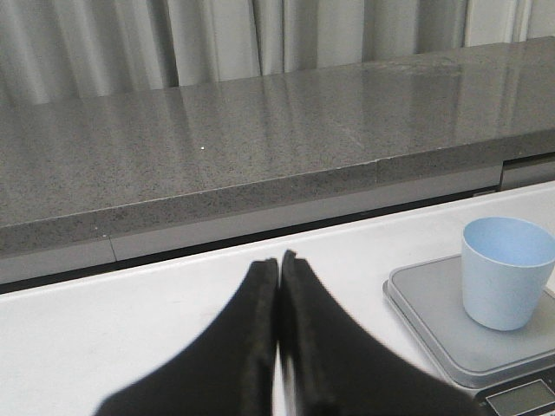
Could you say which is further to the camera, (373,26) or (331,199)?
(373,26)

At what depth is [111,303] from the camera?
51.5cm

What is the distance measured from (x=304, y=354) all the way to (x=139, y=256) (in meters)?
0.545

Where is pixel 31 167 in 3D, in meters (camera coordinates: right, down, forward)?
(-0.389, -0.033, 0.677)

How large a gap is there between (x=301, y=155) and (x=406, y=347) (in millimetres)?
303

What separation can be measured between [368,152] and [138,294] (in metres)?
0.366

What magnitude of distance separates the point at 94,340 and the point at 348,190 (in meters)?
0.367

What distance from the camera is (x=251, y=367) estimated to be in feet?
0.221

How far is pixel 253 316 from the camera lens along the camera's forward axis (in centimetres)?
8.6

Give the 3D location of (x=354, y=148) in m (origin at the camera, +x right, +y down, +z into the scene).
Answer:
(0.113, -0.060, 0.632)

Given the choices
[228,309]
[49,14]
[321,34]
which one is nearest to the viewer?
[228,309]

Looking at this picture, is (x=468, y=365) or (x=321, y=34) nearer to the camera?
(x=468, y=365)

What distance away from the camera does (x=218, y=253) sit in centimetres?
58.9

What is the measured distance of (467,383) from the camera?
35.9 centimetres

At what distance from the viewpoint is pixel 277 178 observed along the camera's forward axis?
1.862 ft

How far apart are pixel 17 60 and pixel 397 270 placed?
96.3cm

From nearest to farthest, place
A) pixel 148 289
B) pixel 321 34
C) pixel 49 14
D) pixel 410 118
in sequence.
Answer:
pixel 148 289
pixel 410 118
pixel 49 14
pixel 321 34

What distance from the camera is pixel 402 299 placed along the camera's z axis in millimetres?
434

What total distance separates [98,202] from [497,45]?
116.9 centimetres

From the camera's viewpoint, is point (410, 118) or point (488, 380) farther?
point (410, 118)

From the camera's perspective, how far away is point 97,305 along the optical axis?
0.516 meters

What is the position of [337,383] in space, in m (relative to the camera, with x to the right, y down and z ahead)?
(0.009, 0.029, 0.063)

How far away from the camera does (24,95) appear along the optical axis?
1.018m
